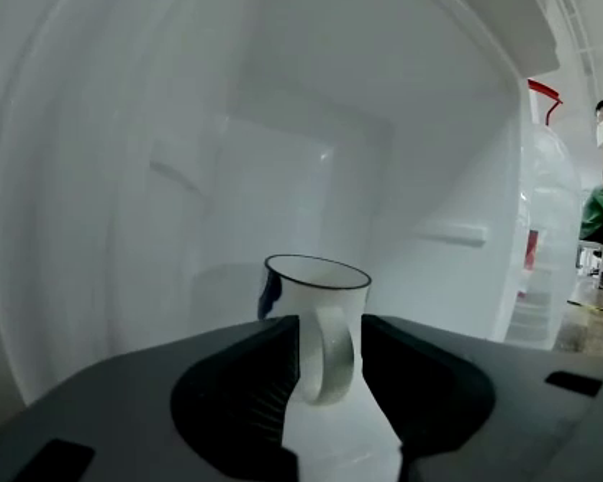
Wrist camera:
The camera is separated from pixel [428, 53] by 4.8 inches.
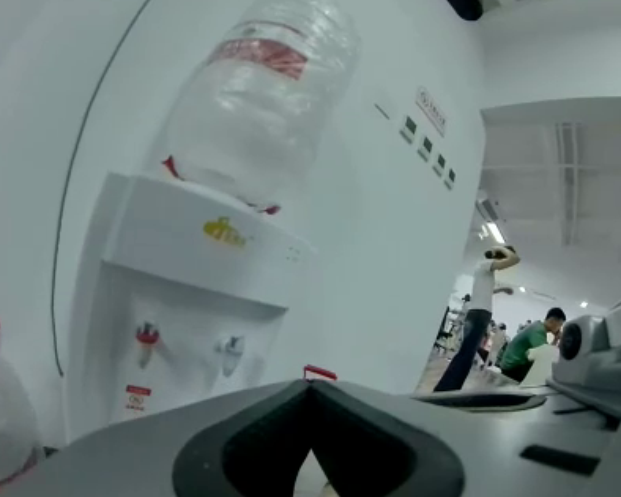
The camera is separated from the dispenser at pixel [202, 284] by 10.1 inches.
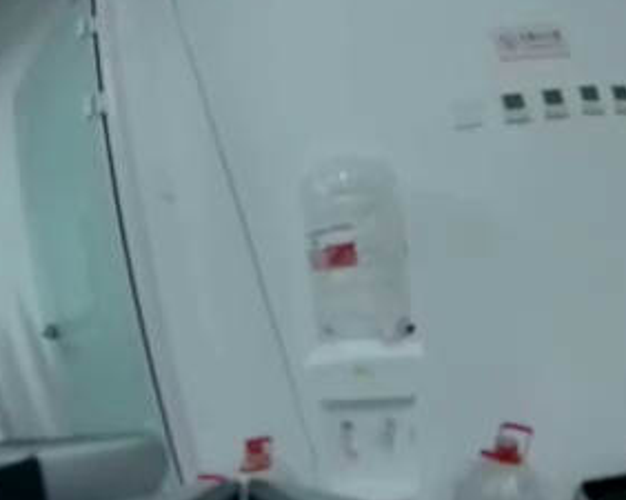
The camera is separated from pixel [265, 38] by 43.5 inches.
